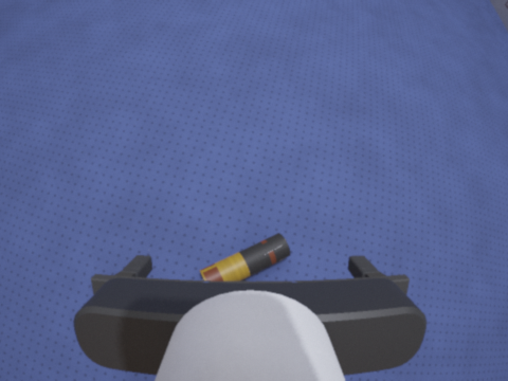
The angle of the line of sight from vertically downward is 24 degrees.
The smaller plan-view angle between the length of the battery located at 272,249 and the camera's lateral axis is 28 degrees.
